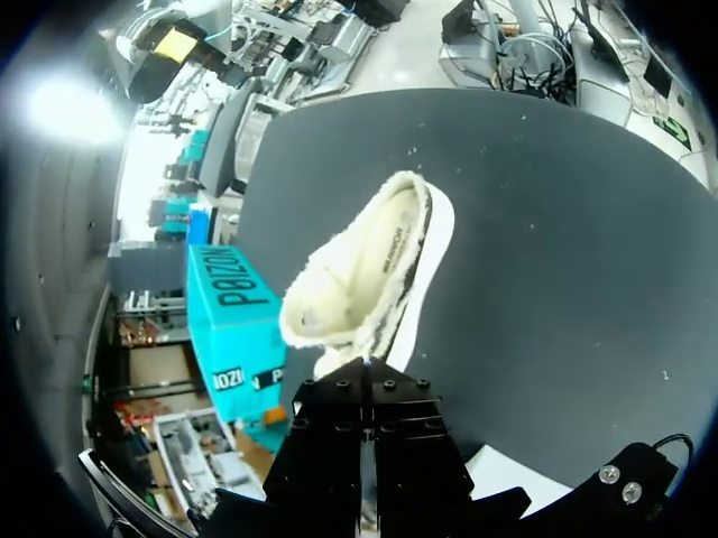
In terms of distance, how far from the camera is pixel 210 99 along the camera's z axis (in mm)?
2507

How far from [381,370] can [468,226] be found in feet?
0.579

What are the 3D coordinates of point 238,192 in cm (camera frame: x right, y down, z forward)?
(-70.4, -46.1, 113.2)

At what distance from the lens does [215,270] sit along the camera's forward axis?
0.467m

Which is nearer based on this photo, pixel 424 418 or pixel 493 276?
pixel 424 418

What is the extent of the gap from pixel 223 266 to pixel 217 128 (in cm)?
165.3

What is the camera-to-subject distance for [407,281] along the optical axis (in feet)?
0.618

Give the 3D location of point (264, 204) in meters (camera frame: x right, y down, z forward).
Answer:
(-0.244, -0.171, 0.523)

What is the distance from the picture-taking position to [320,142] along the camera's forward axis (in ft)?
1.242

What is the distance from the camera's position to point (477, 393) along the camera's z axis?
0.671ft

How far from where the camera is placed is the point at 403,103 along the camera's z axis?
262 millimetres

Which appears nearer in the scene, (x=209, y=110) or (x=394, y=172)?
(x=394, y=172)

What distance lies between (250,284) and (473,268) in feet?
1.451

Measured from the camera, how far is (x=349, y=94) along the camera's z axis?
137.2cm

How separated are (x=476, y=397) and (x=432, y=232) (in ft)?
0.578

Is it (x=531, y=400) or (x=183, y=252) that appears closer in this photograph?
(x=531, y=400)

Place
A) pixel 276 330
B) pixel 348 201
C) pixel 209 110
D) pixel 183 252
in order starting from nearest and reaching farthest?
1. pixel 348 201
2. pixel 276 330
3. pixel 183 252
4. pixel 209 110

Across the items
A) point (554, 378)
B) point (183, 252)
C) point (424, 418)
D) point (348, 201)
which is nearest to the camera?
point (424, 418)

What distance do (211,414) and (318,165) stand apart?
2.141 m

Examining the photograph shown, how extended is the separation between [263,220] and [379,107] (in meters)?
0.374

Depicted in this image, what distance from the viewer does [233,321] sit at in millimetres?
341

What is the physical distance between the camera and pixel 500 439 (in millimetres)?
177

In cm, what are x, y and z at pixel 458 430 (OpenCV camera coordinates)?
(10.7, 17.9, 21.3)
